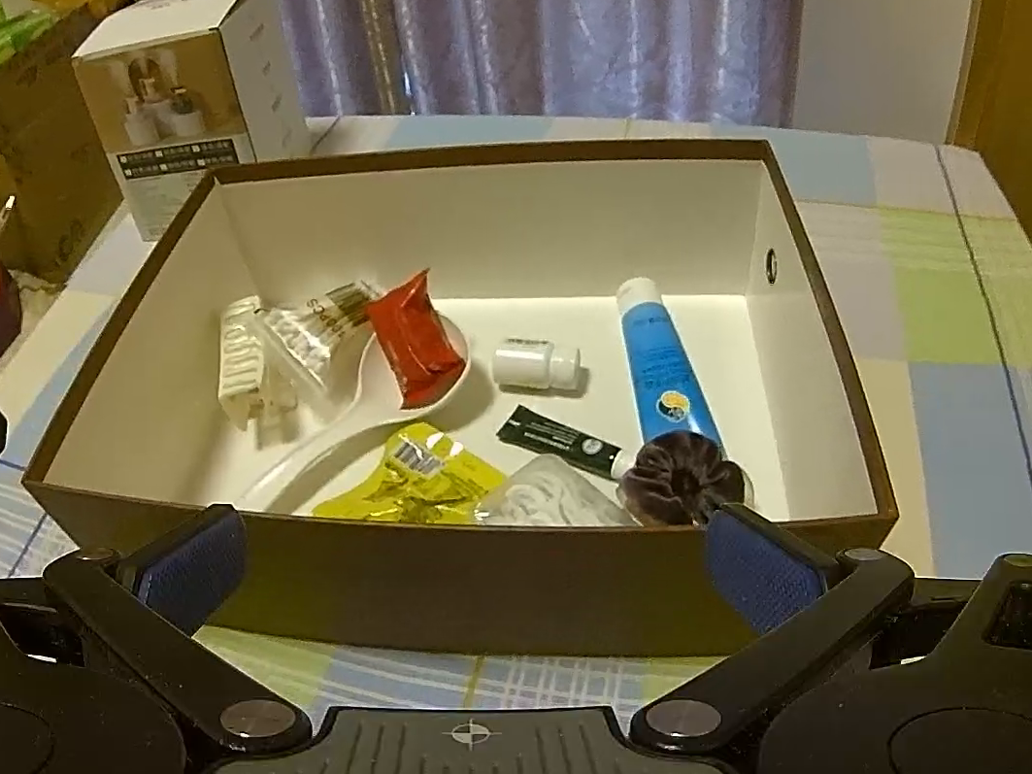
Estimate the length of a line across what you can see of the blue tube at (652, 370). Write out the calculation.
Actual size ≈ 3.5 cm
Endpoints: (630, 379), (687, 357)
Size in pixels = √((687 - 630)² + (379 - 357)²) = 61 px
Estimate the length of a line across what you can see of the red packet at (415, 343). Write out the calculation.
Actual size ≈ 7.1 cm
Endpoints: (392, 288), (440, 399)
Size in pixels = √((440 - 392)² + (399 - 288)²) = 121 px
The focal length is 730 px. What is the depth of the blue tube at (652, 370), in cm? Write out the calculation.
Distance = focal length · actual size / size in pixels = 730 · 3.5 / 61 = 41.9 cm
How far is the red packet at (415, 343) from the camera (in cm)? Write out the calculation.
Distance = focal length · actual size / size in pixels = 730 · 7.1 / 121 = 42.8 cm
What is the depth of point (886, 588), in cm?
7.7
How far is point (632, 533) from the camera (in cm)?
22.1
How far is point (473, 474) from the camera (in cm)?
37.7
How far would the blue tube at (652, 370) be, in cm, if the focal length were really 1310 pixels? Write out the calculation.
Distance = focal length · actual size / size in pixels = 1310 · 3.5 / 61 = 75.2 cm
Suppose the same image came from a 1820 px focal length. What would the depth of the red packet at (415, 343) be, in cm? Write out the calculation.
Distance = focal length · actual size / size in pixels = 1820 · 7.1 / 121 = 106.8 cm
